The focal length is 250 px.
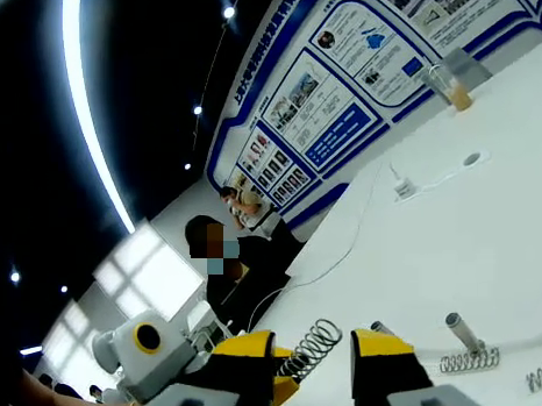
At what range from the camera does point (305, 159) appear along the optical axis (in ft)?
10.224

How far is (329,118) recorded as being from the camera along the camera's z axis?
248.1 centimetres

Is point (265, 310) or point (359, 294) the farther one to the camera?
point (265, 310)

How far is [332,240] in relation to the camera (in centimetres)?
71.2

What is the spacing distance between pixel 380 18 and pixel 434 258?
2125 millimetres

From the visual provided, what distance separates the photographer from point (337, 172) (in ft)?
9.585

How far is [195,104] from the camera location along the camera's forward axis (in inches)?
136.17

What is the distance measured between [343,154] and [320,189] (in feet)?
2.416

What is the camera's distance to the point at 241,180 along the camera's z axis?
437.1cm

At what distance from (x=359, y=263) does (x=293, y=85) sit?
248.7 centimetres

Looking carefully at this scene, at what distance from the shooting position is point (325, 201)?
340.2cm

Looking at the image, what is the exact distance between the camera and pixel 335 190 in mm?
3136

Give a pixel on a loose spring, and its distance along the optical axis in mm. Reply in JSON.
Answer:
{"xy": [471, 363], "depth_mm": 113}

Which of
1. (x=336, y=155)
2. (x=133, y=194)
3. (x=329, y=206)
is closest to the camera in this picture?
(x=336, y=155)

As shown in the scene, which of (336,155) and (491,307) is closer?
(491,307)

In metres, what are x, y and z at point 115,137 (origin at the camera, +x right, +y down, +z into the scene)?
(-2.107, -0.874, 2.714)

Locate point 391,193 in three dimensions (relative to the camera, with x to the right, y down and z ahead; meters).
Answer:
(0.315, -0.028, 0.590)

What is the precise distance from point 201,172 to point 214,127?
153.3 centimetres
